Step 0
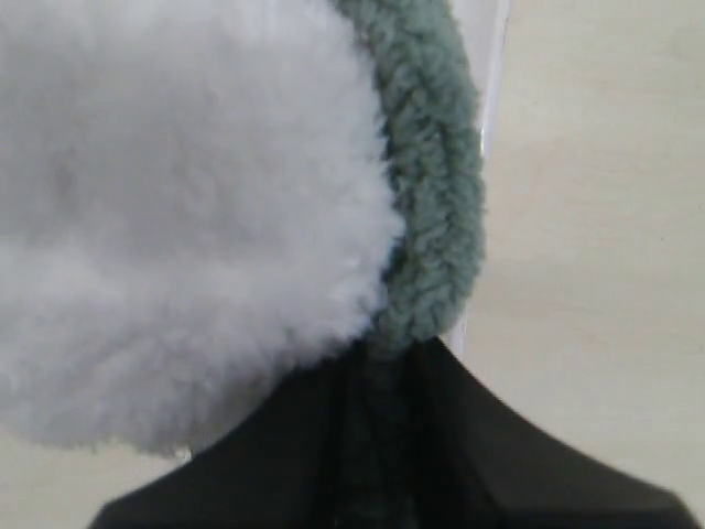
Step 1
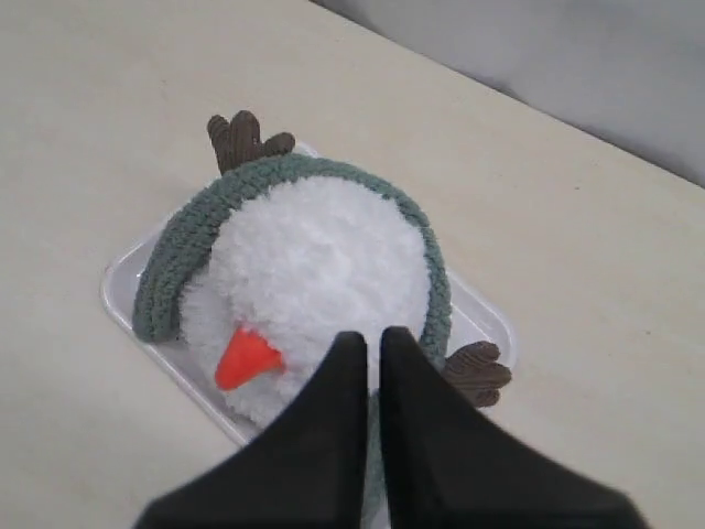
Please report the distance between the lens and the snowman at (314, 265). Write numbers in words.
twenty-two centimetres

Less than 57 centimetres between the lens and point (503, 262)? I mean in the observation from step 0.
yes

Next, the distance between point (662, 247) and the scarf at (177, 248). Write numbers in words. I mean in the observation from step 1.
forty-one centimetres

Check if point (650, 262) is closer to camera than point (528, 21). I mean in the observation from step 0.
no

